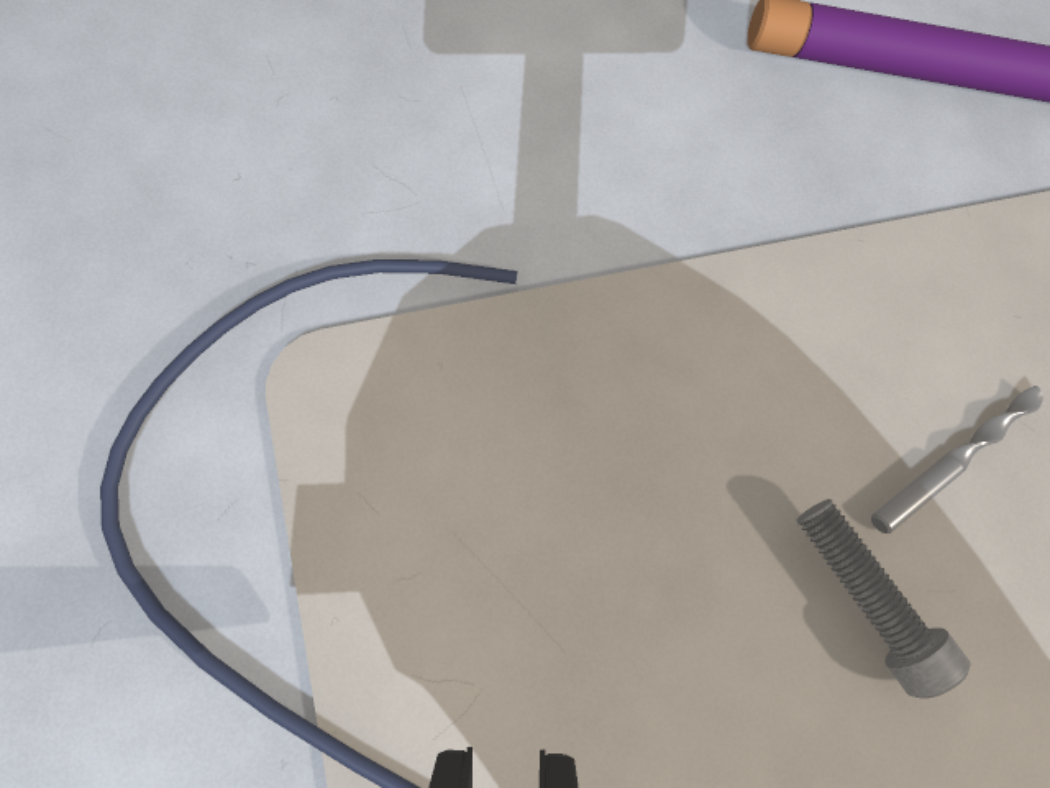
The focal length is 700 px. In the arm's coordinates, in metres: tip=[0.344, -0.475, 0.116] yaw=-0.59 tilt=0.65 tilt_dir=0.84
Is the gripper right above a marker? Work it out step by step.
Marker: at (901, 48)
Spot straight below the gripper: (493, 726)
Offset right in the image ≈ 0.112 m
Offset up in the image ≈ 0.185 m
Image right, in the arm's axes = (cos(yaw), sin(yaw)) = (cos(-0.59), sin(-0.59)) = (0.831, -0.556)
Image up, in the arm's axes = (-sin(yaw), cos(yaw)) = (0.556, 0.831)
Move = offset right × image right + offset up × image up = 0.112 × (0.831, -0.556) + 0.185 × (0.556, 0.831) = (0.196, 0.091) m
Target = tip + move = (0.344, -0.475) + (0.196, 0.091) = (0.540, -0.384) m
Length of the move = √(0.196² + 0.091²) = 0.216 m
Lined up (within 0.02 m)? 0.216 ≥ 0.02, so no
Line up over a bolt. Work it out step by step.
Bolt: at (904, 632)
Spot straight below the gripper: (493, 726)
Offset right in the image ≈ 0.091 m
Offset up in the image ≈ 0.022 m
Image right, in the arm's axes = (cos(yaw), sin(yaw)) = (cos(-0.59), sin(-0.59)) = (0.831, -0.556)
Image up, in the arm's axes = (-sin(yaw), cos(yaw)) = (0.556, 0.831)
Move = offset right × image right + offset up × image up = 0.091 × (0.831, -0.556) + 0.022 × (0.556, 0.831) = (0.088, -0.032) m
Target = tip + move = (0.344, -0.475) + (0.088, -0.032) = (0.432, -0.507) m
Length of the move = √(0.088² + (-0.032)²) = 0.094 m
Lined up before the move (within 0.02 m)? 0.094 ≥ 0.02, so no
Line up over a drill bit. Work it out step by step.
Drill bit: at (952, 463)
Spot straight below the gripper: (493, 726)
Offset right in the image ≈ 0.113 m
Offset up in the image ≈ 0.063 m
Image right, in the arm's axes = (cos(yaw), sin(yaw)) = (cos(-0.59), sin(-0.59)) = (0.831, -0.556)
Image up, in the arm's axes = (-sin(yaw), cos(yaw)) = (0.556, 0.831)
Move = offset right × image right + offset up × image up = 0.113 × (0.831, -0.556) + 0.063 × (0.556, 0.831) = (0.129, -0.010) m
Target = tip + move = (0.344, -0.475) + (0.129, -0.010) = (0.473, -0.485) m
Length of the move = √(0.129² + (-0.010)²) = 0.129 m
Lined up before the move (within 0.02 m)? 0.129 ≥ 0.02, so no
